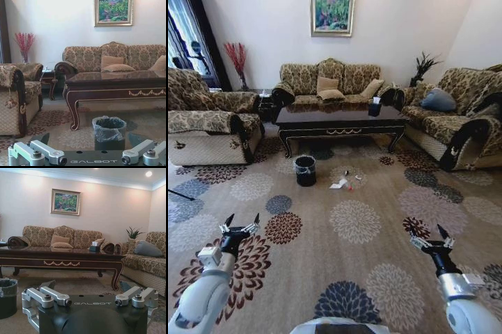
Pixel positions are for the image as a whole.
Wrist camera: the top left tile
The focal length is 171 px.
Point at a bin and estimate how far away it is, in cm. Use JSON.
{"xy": [109, 132], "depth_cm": 110.0}
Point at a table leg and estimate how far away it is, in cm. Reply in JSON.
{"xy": [74, 114], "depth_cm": 169.8}
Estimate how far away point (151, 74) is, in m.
1.94
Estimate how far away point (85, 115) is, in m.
2.19
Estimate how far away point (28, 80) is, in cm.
216.3
